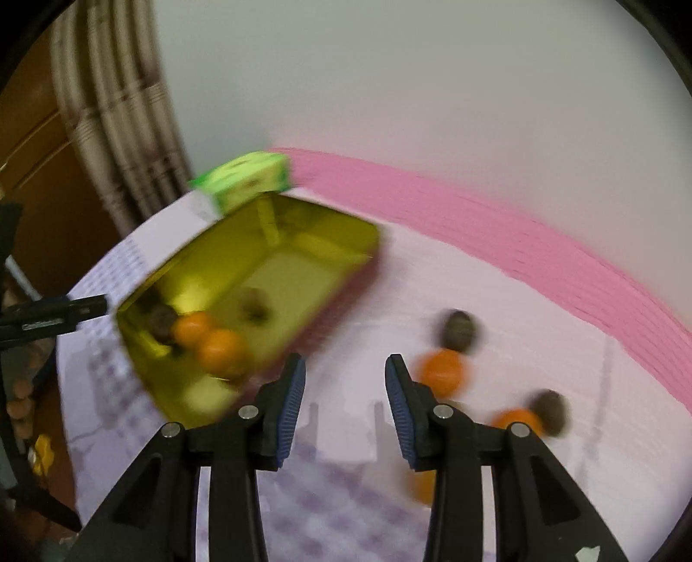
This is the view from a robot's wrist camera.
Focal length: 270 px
Question: The gold tin tray at pixel <346, 234> closer than 200 millimetres to the lens? (yes/no)
Answer: No.

Question: Farther one, pixel <470, 360> or the green tissue box at pixel <242, 180>?
Answer: green tissue box at pixel <242, 180>

Question: Which lies at the greater depth: pixel <343, 334> or pixel <247, 187>?
Answer: pixel <247, 187>

Question: need distance the gold tin tray at pixel <346, 234> to the green tissue box at pixel <242, 180>
[mm] A rough figure will do. Just the number.
Answer: 177

